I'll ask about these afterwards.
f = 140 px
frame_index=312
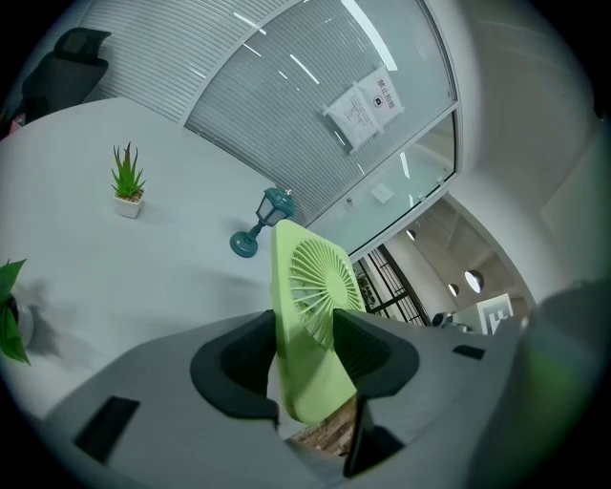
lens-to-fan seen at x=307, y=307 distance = 99 millimeters.
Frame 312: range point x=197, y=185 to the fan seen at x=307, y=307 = 454 millimeters.
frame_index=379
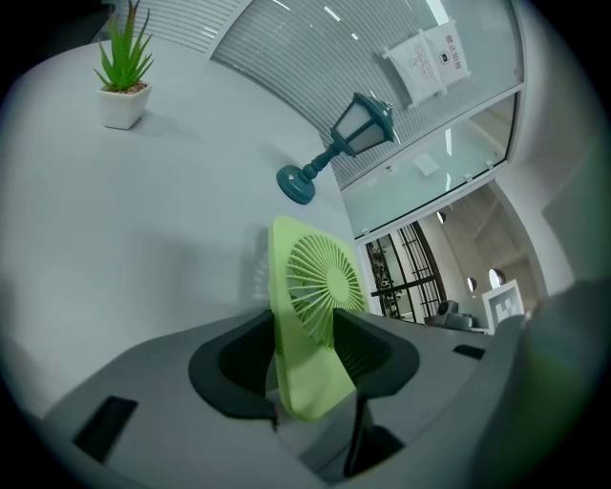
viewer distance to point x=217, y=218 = 127 millimeters.
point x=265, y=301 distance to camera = 130 millimeters.
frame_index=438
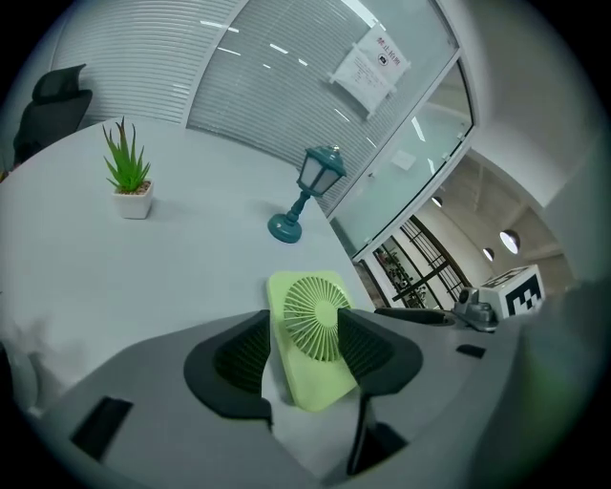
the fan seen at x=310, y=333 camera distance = 143 millimeters.
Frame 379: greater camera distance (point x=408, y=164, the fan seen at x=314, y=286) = Point x=408, y=164.
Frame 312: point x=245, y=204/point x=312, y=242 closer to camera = Point x=312, y=242.
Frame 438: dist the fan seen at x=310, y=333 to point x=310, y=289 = 55 millimeters.
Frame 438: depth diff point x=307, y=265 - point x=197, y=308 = 142 millimeters.
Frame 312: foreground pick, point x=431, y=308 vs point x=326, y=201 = Point x=326, y=201.
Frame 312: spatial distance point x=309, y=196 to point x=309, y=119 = 497 millimeters.
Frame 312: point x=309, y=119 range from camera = 629 millimeters.
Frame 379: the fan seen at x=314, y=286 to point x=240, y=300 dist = 65 millimeters.
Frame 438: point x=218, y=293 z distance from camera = 155 millimeters.
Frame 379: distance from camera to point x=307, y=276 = 111 millimeters.
